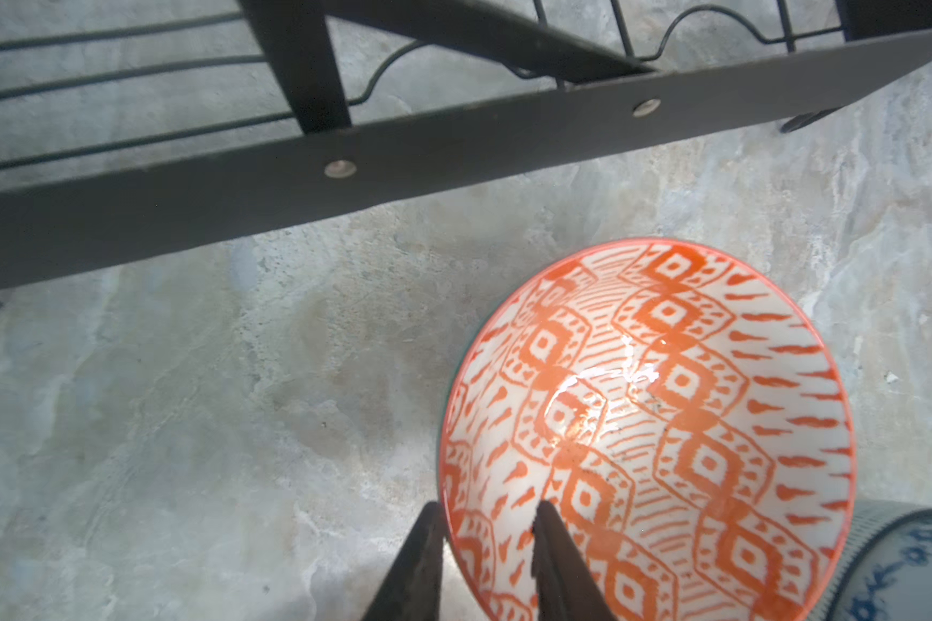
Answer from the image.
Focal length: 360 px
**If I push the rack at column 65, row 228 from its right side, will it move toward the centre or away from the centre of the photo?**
away from the centre

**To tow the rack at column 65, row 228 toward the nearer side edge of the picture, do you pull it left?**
yes

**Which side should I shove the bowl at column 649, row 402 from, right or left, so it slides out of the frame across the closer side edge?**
left

